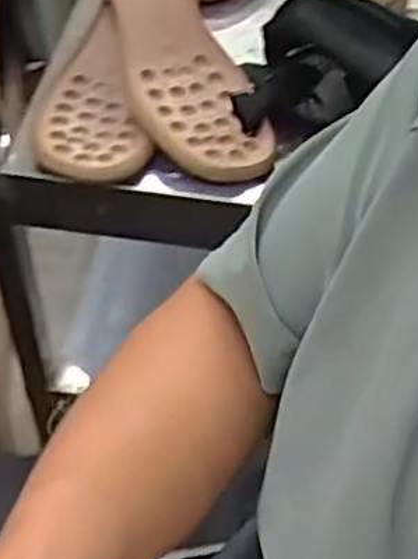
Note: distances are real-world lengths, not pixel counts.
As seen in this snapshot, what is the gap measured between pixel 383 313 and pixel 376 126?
78 mm

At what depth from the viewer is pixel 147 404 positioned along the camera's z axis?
0.357 metres

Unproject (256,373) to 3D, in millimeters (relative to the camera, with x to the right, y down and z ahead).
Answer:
(22, 44, 401)

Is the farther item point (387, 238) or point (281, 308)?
point (281, 308)

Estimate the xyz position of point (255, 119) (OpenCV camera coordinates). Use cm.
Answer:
(3.3, -11.5, 61.3)

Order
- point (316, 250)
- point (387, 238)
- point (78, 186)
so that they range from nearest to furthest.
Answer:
point (387, 238) → point (316, 250) → point (78, 186)

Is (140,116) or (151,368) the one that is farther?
(140,116)

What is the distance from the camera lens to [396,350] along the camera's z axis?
0.300 meters

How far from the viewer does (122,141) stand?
1.999ft

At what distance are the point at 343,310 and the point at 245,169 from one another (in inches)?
10.94

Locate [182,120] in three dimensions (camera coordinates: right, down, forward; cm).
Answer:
(-1.9, -11.3, 61.0)

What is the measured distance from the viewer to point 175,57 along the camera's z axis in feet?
2.090

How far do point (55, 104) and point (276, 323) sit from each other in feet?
1.060

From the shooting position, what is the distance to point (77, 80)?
0.649 metres

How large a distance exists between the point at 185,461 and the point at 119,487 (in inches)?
2.05

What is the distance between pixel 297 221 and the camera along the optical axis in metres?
0.371

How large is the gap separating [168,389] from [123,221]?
0.274 meters

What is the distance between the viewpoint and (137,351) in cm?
39.3

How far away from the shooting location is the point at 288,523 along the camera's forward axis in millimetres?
349

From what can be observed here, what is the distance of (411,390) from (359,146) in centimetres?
10.7

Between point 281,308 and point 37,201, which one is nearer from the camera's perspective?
point 281,308

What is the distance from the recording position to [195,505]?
0.364 metres

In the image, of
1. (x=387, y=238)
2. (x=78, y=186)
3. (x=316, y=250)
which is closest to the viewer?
(x=387, y=238)
